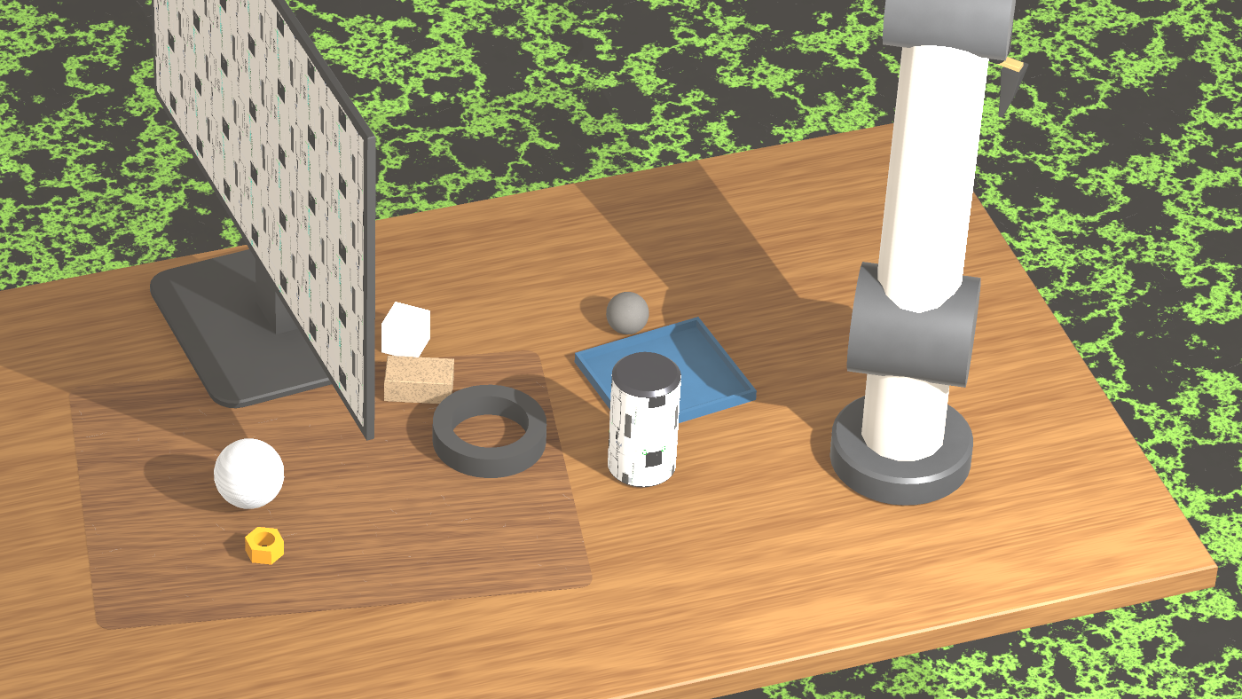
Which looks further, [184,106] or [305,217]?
[184,106]

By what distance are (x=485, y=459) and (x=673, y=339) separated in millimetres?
282

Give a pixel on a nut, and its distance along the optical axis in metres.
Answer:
(264, 539), 4.384 metres

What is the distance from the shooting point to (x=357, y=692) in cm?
424.3

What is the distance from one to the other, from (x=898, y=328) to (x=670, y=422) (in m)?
0.242

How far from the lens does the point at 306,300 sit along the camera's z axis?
4.445 metres

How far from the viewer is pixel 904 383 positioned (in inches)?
173.23

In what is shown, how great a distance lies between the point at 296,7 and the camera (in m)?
6.391

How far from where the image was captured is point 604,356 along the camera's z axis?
15.139 feet

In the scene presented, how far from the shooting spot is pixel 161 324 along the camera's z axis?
4.631 meters

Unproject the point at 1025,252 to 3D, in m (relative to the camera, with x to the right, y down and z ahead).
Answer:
(0.526, -0.126, 6.040)

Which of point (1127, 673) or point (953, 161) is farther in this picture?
point (1127, 673)

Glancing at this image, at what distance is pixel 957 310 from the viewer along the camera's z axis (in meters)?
4.352

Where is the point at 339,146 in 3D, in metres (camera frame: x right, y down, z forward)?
(-0.256, -0.185, 4.227)

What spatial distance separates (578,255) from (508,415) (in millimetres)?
266

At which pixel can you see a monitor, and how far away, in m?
(279, 202), 4.448 m

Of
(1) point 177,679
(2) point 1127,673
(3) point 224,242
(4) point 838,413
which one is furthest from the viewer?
(3) point 224,242

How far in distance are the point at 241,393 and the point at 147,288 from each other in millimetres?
199

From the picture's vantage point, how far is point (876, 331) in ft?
14.295
